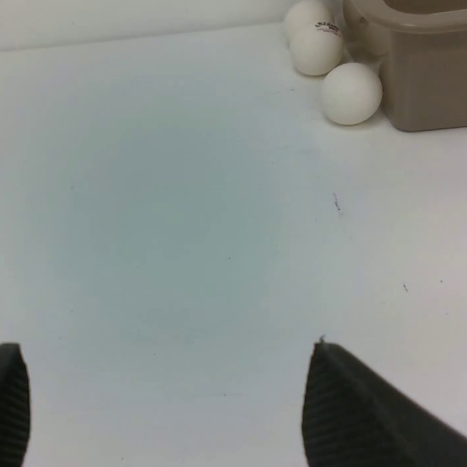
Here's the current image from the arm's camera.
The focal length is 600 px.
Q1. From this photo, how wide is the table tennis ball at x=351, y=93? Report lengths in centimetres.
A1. Roughly 4 centimetres.

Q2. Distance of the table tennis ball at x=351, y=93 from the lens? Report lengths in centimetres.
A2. Roughly 41 centimetres.

